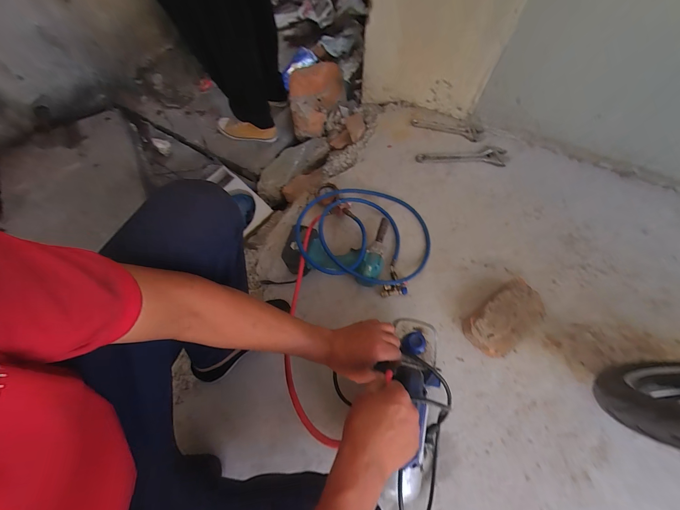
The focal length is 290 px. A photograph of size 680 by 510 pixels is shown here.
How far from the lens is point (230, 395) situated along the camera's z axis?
0.692 meters

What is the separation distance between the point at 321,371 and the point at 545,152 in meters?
0.970

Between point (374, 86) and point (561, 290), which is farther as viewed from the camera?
point (374, 86)

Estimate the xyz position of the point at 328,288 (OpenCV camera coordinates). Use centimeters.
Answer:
(-3.0, 9.1, 78.4)

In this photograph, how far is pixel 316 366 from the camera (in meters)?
0.733

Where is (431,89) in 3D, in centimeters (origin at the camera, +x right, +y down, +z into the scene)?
(31.9, -57.9, 101.1)

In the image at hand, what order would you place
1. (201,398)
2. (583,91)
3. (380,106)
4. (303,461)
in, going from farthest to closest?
(380,106) → (583,91) → (201,398) → (303,461)

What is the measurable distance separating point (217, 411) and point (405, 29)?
1.247 metres

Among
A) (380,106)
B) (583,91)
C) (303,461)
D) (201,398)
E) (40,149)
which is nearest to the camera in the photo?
(303,461)

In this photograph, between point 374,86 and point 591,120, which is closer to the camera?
point 591,120

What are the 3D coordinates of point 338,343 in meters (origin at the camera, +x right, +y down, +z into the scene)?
(-0.003, 0.146, 0.477)

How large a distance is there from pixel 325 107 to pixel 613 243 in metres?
1.172

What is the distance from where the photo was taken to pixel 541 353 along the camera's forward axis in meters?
0.688

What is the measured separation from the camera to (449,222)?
85.9cm

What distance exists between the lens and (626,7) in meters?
0.648

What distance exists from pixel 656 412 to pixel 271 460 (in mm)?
686

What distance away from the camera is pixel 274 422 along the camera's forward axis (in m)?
0.658

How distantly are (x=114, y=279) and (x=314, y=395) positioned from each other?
574mm

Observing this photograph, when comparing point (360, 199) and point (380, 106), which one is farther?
point (380, 106)

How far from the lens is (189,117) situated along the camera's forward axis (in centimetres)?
147.9

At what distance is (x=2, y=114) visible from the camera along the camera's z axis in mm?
1265

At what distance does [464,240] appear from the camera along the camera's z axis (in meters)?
0.833

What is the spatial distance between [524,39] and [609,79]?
0.798 ft
